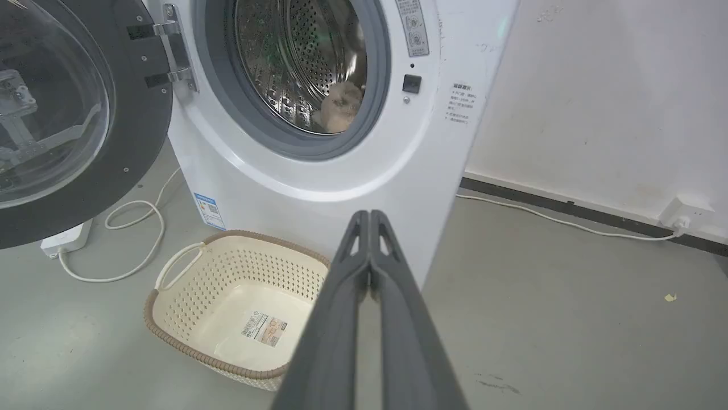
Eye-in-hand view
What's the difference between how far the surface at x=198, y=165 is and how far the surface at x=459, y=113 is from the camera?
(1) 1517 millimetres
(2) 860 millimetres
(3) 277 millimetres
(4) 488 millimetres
3
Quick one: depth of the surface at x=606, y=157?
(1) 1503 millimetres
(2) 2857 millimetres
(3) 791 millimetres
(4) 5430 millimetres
3
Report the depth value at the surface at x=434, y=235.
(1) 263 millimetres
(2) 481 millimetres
2
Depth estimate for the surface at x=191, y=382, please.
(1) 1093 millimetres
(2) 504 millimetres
2
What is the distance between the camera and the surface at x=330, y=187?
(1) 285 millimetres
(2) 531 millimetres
2
